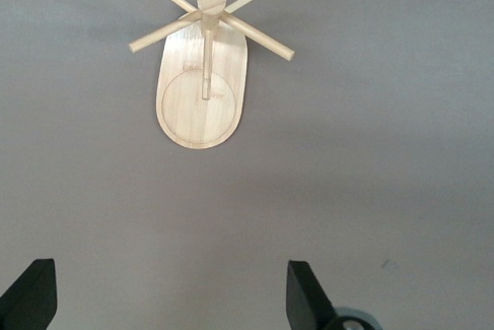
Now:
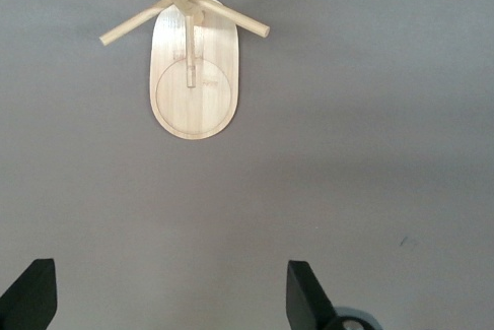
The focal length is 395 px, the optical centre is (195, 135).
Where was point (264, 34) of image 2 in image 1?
[289, 57]
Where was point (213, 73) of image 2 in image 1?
[220, 86]
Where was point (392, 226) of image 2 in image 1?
[375, 248]
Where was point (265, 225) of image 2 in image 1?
[255, 238]
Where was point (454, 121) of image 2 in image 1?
[442, 153]
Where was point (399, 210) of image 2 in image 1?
[383, 233]
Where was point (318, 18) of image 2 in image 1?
[324, 44]
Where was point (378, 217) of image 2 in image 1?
[364, 239]
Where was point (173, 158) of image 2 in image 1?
[172, 165]
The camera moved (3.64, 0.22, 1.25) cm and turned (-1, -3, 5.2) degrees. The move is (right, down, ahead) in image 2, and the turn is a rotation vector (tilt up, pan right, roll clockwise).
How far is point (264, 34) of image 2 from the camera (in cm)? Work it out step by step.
Match in image 1: (289, 57)
Lens distortion: small
Without the rotation = (289, 57) rotated by (1, 3, -5.2) degrees = (304, 39)
Shift in x = 304 - 264 = 40 px
Pixels from centre = 304 - 195 = 109 px
Depth = (focal length * move right - pixels from centre * move ahead) / shift = (395 * 3.64 - 109 * 1.25) / 40 = (1437.8 - 136.25) / 40 = 1301.55 / 40 = 32.5 cm
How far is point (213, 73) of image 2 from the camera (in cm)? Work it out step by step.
Match in image 1: (220, 86)
Lens distortion: small
Without the rotation = (220, 86) rotated by (1, 3, -5.2) degrees = (236, 76)
Shift in x = 236 - 213 = 23 px
Pixels from centre = 236 - 195 = 41 px
Depth = (focal length * move right - pixels from centre * move ahead) / shift = (395 * 3.64 - 41 * 1.25) / 23 = (1437.8 - 51.25) / 23 = 1386.55 / 23 = 60.3 cm
